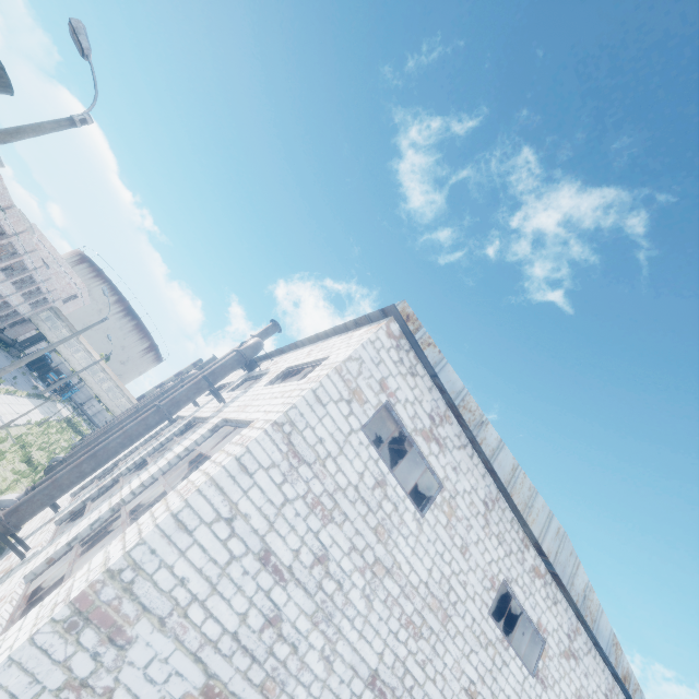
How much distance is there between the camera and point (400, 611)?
7852 millimetres

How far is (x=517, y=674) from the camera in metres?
9.62

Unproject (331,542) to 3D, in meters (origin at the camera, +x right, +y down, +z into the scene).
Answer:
(-0.37, 3.96, 7.18)

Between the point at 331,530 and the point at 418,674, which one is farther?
the point at 418,674

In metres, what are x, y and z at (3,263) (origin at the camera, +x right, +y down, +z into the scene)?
(-32.89, -8.16, 33.25)

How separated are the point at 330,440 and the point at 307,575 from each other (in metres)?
2.57

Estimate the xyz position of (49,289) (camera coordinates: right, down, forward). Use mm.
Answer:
(-38709, -7685, 45125)

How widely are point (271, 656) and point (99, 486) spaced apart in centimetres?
936

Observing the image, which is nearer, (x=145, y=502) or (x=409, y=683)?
(x=409, y=683)

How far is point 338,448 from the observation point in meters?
7.59

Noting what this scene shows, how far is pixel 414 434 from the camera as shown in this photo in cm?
884

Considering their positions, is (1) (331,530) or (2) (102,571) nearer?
(2) (102,571)

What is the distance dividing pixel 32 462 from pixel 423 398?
939 inches

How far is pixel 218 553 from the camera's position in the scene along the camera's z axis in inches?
237

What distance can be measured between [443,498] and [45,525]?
1284 centimetres

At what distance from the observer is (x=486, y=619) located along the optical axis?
9281mm

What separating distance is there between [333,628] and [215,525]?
3.32m

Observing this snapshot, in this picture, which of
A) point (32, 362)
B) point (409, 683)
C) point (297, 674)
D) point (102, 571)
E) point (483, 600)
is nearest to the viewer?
point (102, 571)

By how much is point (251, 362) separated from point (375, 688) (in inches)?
468

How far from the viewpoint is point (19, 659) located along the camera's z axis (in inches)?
179

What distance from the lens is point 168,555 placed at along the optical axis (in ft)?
18.4

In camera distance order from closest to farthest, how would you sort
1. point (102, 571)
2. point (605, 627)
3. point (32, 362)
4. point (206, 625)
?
1. point (102, 571)
2. point (206, 625)
3. point (605, 627)
4. point (32, 362)

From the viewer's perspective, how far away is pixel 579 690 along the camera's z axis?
36.3 feet
